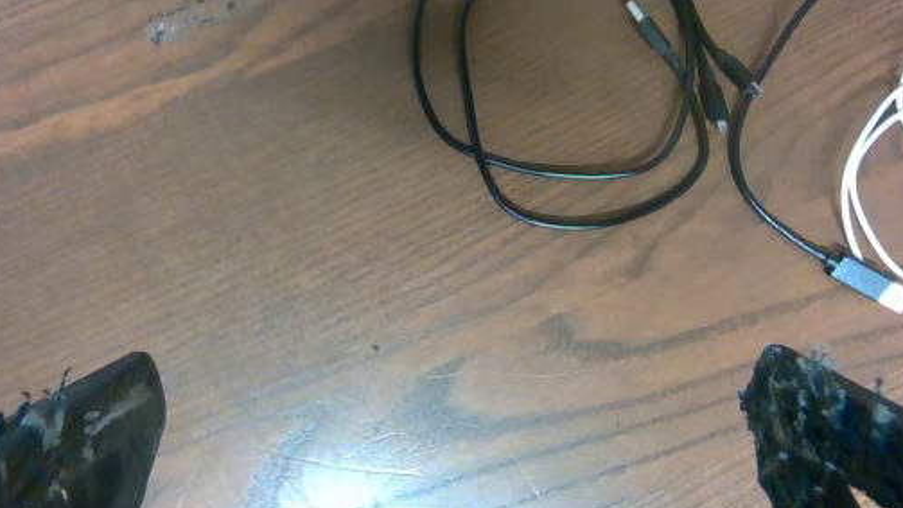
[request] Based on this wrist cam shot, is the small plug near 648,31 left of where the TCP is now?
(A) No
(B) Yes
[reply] (A)
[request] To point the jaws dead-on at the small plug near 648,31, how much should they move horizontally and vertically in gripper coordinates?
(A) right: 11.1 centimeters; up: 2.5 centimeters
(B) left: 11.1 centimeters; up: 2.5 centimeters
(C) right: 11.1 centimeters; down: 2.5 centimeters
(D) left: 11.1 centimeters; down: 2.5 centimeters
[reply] (A)
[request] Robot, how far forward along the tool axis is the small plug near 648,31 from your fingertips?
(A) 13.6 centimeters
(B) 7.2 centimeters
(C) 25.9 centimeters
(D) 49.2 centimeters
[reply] (C)
